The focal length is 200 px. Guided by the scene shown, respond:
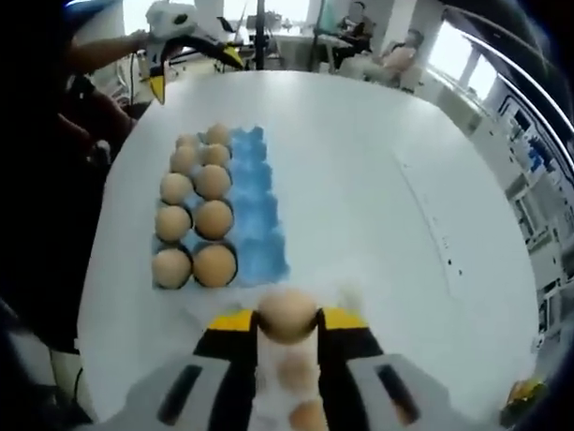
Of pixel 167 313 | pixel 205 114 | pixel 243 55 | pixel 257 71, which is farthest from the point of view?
pixel 243 55

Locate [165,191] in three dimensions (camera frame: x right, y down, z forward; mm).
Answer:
(-136, -27, 189)

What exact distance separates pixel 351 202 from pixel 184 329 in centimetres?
25.4

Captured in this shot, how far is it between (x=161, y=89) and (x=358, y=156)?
33.5cm

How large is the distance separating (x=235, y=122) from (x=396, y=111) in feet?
1.58

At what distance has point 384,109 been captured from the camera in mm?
466

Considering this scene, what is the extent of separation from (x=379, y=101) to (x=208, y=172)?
0.57 metres

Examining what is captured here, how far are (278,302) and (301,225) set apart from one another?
13.7 centimetres

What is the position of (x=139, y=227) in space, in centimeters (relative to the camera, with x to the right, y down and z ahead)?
(-19.7, 1.5, 21.0)

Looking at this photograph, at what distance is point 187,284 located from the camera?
0.16m

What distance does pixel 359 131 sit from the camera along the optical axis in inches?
14.52

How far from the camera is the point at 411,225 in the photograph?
0.26m

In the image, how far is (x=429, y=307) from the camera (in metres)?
0.19

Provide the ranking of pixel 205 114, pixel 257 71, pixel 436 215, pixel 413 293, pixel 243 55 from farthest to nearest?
pixel 243 55 → pixel 257 71 → pixel 205 114 → pixel 436 215 → pixel 413 293

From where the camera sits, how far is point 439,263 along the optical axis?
0.23 metres

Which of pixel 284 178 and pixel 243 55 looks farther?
pixel 243 55

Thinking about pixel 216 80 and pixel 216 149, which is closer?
pixel 216 149

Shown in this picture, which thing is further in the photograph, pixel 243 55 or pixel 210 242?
pixel 243 55

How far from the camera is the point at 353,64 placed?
151.8cm

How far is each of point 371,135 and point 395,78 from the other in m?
2.02

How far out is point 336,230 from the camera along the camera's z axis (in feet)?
0.78

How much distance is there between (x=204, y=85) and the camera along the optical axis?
0.46 meters

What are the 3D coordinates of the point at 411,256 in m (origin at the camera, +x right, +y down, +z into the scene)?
(0.172, 0.056, 0.230)
